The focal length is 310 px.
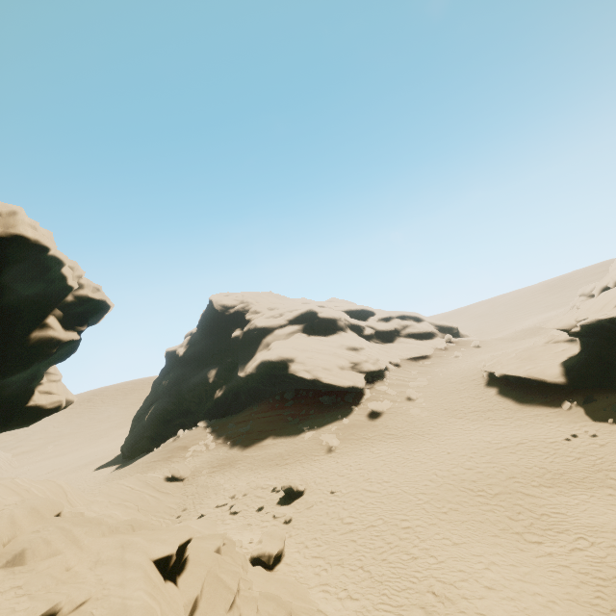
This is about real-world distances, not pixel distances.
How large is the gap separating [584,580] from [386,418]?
55.2 feet

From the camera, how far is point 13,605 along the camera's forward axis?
18.4 ft

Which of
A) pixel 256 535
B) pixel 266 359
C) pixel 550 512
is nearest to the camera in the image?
pixel 550 512

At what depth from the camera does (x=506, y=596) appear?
378 inches

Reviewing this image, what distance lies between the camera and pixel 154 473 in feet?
99.7

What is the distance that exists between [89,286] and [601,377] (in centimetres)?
2911

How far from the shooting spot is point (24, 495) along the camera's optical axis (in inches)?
629

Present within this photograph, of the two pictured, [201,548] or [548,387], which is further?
[548,387]

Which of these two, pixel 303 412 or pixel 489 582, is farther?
pixel 303 412

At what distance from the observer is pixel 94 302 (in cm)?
1324

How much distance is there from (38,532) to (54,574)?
6.56 ft

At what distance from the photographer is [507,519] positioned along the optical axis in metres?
13.1

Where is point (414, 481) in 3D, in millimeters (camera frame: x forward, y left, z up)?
(16859, -5822, -9510)

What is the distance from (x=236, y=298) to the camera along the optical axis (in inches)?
2149

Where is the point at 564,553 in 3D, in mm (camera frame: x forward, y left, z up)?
(11148, -9285, -8901)

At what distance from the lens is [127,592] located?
5750mm

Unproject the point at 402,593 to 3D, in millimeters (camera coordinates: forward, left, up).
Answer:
(10375, -3194, -9613)

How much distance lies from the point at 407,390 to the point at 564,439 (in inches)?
528

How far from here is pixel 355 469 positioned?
66.2 feet

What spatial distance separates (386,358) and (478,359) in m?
10.4

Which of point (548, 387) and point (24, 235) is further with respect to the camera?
point (548, 387)

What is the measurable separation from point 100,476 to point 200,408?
43.3 ft

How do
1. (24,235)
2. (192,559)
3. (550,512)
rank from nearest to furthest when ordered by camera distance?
1. (24,235)
2. (192,559)
3. (550,512)
